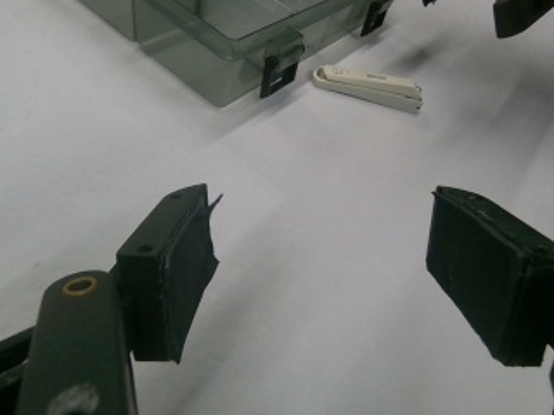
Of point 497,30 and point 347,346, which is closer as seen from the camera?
point 347,346

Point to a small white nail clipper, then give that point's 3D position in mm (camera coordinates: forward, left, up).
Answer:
(366, 89), at (231, -55, 73)

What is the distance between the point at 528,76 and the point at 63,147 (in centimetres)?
35.5

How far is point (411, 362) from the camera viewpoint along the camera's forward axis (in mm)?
151

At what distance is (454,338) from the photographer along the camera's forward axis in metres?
0.162

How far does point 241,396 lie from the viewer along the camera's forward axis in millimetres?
128

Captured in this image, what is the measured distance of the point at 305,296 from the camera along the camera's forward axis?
0.507 ft

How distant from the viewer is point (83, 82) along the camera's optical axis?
0.610ft

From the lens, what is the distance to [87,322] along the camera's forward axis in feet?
0.198

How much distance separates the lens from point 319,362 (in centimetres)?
14.1

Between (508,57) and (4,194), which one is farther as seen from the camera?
(508,57)

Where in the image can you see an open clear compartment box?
(229,35)

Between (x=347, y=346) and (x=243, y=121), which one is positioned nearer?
(x=347, y=346)

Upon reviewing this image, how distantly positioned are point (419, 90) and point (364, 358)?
17.1cm

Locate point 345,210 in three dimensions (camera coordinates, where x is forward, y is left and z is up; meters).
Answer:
(0.185, -0.034, -0.001)

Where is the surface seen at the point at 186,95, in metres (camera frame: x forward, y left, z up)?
(0.199, 0.048, 0.059)

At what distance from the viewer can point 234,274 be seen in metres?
0.152

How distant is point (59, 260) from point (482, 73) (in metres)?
0.318

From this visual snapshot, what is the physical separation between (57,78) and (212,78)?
74 mm
